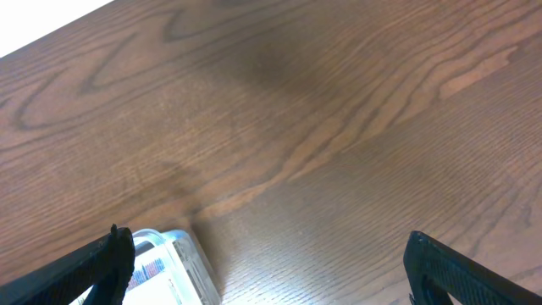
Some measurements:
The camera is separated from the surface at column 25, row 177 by 36.3 centimeters.
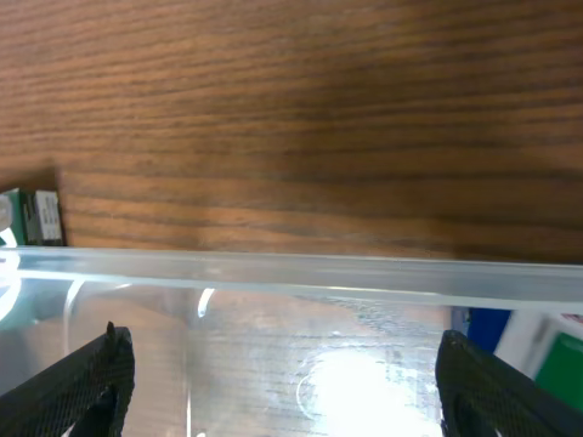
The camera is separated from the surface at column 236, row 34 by 17.4 centimeters.
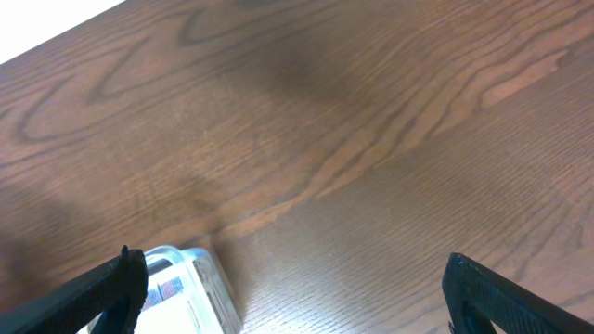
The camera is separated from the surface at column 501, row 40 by 36.1 centimeters.
